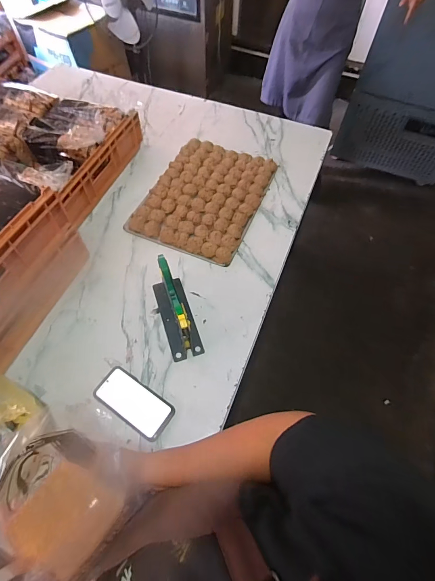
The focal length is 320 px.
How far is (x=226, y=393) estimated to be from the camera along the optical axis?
699 mm

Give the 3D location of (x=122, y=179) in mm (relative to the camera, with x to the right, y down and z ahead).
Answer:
(-304, -355, 1025)

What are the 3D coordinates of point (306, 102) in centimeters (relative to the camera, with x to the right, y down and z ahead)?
(42.0, -89.0, 152.1)

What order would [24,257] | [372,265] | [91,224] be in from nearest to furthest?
[24,257]
[91,224]
[372,265]

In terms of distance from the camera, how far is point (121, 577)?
11.12 inches

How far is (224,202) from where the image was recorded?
96.6 cm

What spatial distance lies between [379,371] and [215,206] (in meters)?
1.245

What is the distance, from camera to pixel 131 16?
1.625m

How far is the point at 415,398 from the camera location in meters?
1.415

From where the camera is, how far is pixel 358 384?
171.5cm

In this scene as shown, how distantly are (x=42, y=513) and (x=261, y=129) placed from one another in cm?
122.9

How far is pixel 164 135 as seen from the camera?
114.5 centimetres

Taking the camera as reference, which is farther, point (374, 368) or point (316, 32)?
point (374, 368)

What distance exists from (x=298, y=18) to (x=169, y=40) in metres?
0.984

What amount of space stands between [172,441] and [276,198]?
74.5cm

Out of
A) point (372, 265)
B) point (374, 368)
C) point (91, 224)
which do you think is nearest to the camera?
point (91, 224)

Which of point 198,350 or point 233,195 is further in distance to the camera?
point 233,195

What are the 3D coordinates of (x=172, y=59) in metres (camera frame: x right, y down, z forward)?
(-0.290, -1.478, 2.053)

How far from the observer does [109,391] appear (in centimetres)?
67.6

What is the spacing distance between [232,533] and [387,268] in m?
1.853

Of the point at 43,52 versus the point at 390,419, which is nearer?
the point at 390,419

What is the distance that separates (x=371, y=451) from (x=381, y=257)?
1.028 meters

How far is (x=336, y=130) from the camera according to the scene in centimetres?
189.1
